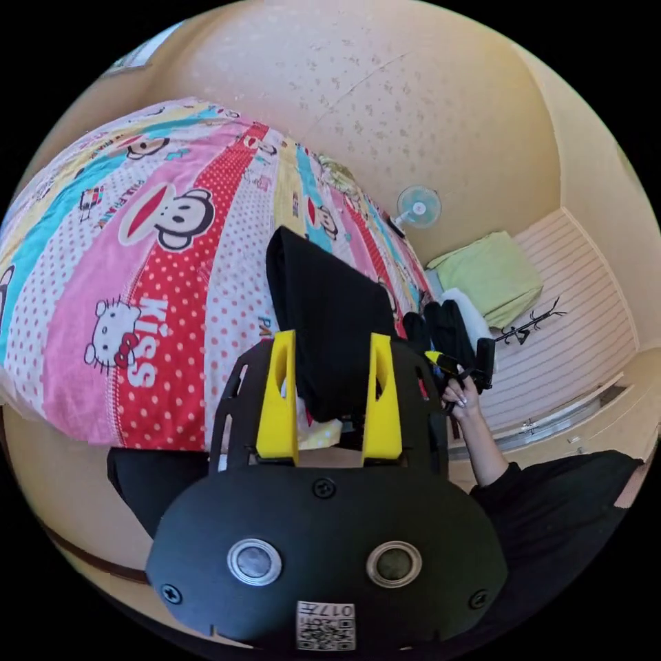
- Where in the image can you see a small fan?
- [418, 206]
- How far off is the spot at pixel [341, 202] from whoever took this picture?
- 100.9 centimetres
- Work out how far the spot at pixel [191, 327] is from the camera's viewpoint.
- 22.6 centimetres
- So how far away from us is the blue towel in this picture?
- I'd need a view that shows the blue towel, and this one doesn't.
